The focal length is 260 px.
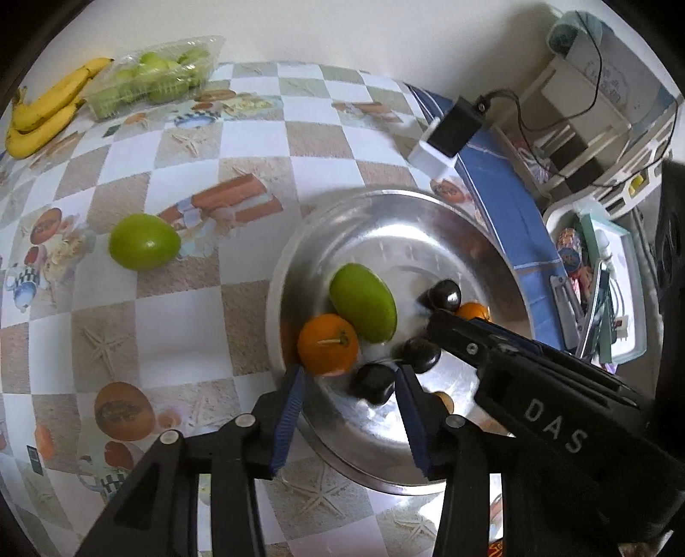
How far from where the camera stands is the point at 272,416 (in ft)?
0.26

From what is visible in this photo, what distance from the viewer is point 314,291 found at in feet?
0.58

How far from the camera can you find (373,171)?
0.791 ft

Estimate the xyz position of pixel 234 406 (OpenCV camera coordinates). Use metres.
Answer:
(-0.069, 0.065, 0.143)

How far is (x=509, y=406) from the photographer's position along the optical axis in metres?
0.05

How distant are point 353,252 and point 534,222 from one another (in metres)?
0.34

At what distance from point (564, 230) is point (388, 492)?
1.780 feet

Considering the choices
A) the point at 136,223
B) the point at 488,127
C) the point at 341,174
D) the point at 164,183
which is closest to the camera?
the point at 136,223

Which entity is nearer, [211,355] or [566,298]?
[211,355]

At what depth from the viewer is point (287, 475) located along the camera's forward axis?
138 millimetres

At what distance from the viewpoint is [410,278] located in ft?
0.70

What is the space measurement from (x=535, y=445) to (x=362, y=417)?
0.440 ft

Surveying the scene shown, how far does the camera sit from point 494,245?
8.67 inches

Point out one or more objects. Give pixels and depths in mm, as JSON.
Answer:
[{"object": "round steel basin", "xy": [472, 246], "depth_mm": 228}, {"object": "dark round plum", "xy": [373, 382], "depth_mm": 155}]

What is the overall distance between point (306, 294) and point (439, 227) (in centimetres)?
14.0

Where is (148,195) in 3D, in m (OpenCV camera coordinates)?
(-0.164, -0.088, 0.159)

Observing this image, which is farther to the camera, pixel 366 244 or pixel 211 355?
pixel 366 244

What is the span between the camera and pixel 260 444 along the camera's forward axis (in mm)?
69
